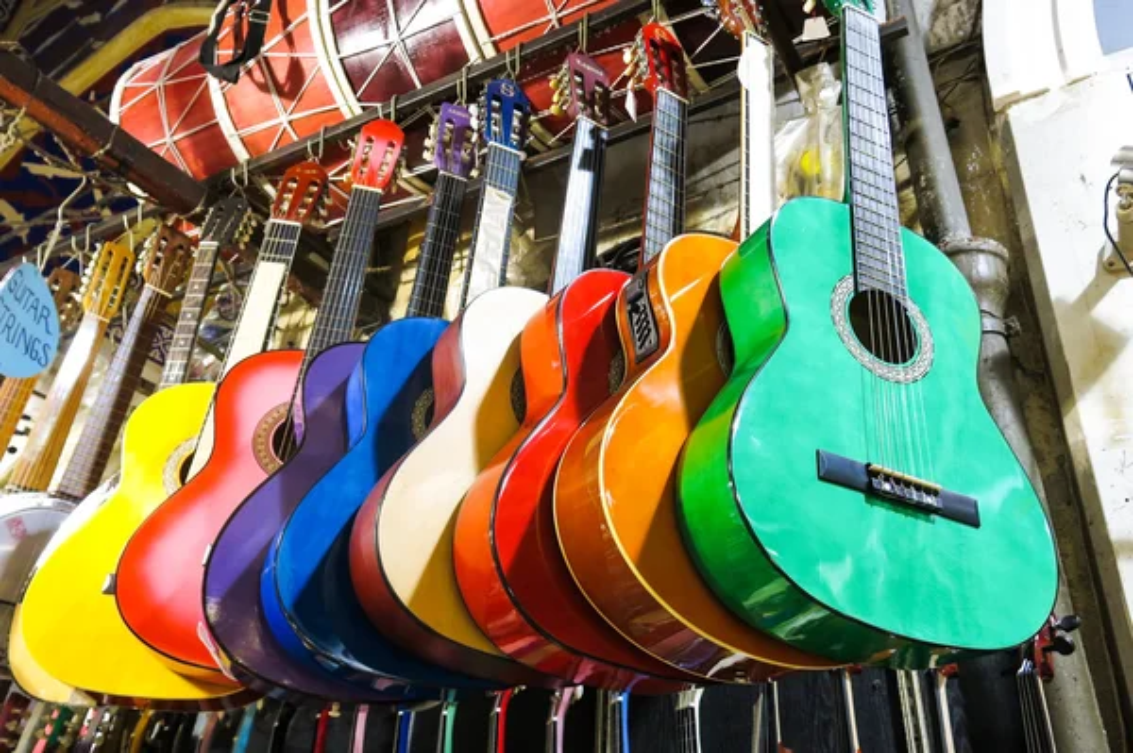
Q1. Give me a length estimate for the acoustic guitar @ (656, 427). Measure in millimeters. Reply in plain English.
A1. Judging from the image, the acoustic guitar @ (656, 427) is about 793mm long.

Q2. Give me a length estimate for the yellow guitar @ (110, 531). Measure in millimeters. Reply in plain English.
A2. Judging from the image, the yellow guitar @ (110, 531) is about 969mm long.

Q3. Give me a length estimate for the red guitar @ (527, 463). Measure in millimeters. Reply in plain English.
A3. Judging from the image, the red guitar @ (527, 463) is about 847mm long.

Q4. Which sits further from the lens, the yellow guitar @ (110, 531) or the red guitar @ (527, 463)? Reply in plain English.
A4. Comparing how far the red guitar @ (527, 463) and the yellow guitar @ (110, 531) are from the camera, the farther is the yellow guitar.

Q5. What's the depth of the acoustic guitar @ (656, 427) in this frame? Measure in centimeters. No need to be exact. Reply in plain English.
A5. Measured from the camera, the acoustic guitar @ (656, 427) is 156cm away.

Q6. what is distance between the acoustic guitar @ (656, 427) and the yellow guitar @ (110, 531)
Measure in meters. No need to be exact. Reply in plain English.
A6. Taking depth into account, the acoustic guitar @ (656, 427) and the yellow guitar @ (110, 531) are 1.31m apart.

